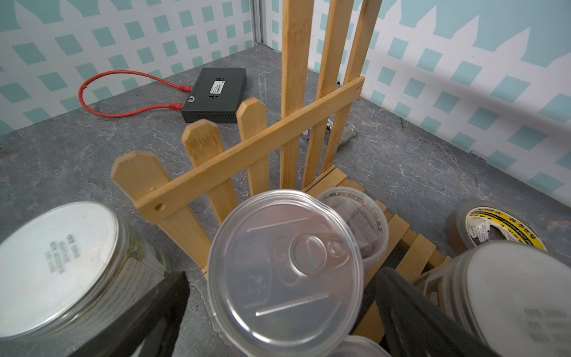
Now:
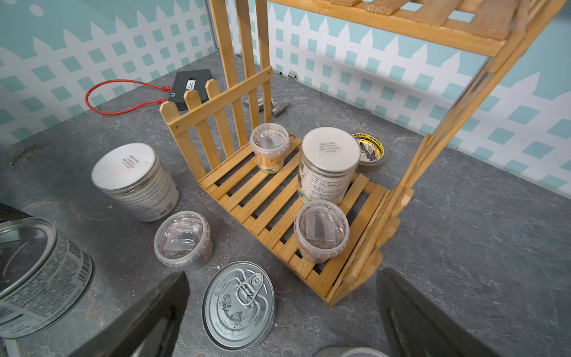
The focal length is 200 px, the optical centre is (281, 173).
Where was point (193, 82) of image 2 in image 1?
[221, 84]
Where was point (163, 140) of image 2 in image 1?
[166, 168]
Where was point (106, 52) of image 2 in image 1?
[116, 34]
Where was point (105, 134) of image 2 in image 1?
[92, 147]
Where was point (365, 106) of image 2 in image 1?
[474, 149]
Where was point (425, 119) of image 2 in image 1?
out of view
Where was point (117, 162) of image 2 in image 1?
[38, 250]
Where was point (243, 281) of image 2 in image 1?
out of view
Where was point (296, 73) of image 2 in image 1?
hidden
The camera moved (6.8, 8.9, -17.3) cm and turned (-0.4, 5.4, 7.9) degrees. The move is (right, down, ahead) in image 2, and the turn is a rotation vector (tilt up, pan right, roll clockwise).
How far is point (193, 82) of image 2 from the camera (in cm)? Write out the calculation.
Match in image 1: (221, 84)
Lens distortion: small, but non-square pixels can throw off triangulation
Depth by eye ≈ 57.7 cm
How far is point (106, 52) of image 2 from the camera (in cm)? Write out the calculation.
Match in image 1: (116, 34)
Lens distortion: small, but non-square pixels can throw off triangulation
Depth by eye ≈ 56.0 cm
